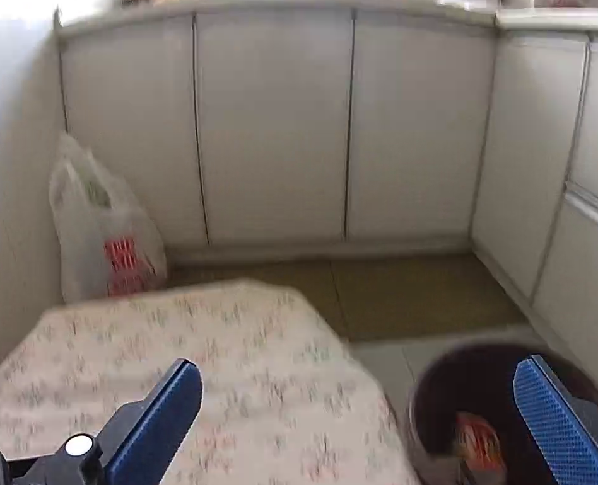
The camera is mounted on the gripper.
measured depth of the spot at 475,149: 1035 millimeters
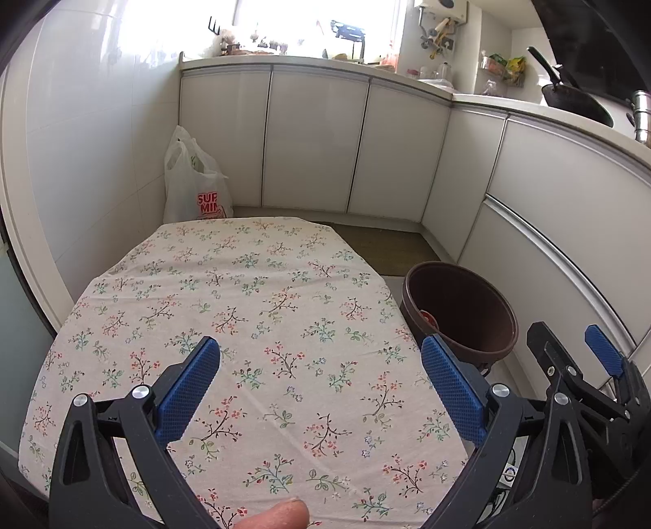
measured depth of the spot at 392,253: 1096 millimeters
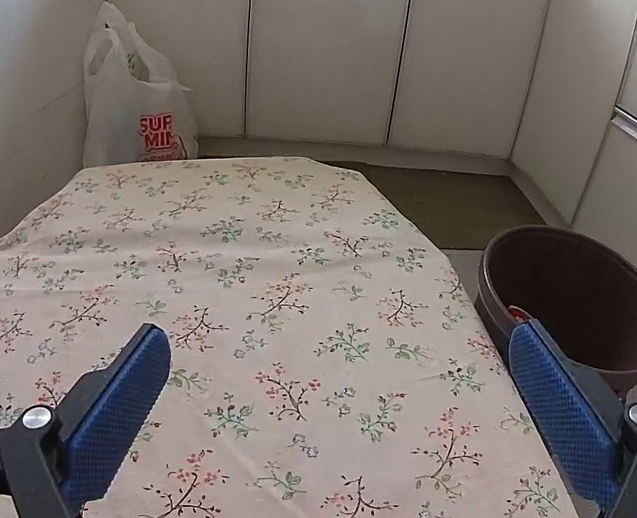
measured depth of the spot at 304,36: 970 millimeters
